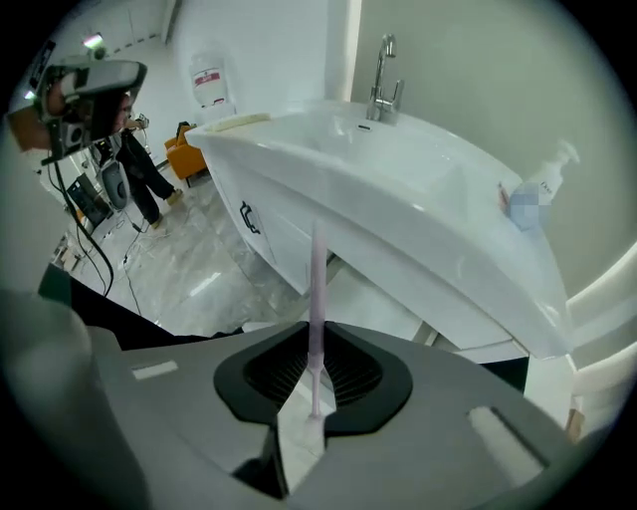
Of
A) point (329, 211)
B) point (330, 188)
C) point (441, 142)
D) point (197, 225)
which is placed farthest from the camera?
point (197, 225)

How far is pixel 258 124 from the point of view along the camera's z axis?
39.6cm

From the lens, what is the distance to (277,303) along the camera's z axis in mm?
791

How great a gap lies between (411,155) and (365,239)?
0.37m

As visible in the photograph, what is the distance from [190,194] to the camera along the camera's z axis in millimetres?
1370

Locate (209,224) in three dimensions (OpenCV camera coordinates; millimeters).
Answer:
(-952, -216, 1116)

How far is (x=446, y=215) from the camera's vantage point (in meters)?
0.10

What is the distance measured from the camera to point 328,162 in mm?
131

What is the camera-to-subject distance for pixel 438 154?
11.91 inches

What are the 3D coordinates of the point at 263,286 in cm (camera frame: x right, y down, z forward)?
(-33.6, 21.8, 84.4)

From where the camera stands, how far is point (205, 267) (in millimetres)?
895

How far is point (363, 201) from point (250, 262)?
94.9 cm

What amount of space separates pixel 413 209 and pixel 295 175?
0.440 feet

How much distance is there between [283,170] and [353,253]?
0.15m

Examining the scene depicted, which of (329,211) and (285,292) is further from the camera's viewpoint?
(285,292)

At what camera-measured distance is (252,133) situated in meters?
0.38

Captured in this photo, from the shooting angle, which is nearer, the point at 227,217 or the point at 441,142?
the point at 441,142

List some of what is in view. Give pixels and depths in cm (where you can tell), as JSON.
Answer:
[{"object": "thin pink stick", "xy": [316, 299], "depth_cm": 11.3}, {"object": "white cabinet", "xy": [278, 238], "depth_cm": 41.3}, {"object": "white sink", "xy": [398, 188], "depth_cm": 11.2}, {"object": "faucet", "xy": [375, 103]}, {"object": "dark handle", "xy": [248, 216], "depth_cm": 46.6}, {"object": "soap bottle", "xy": [541, 194]}]
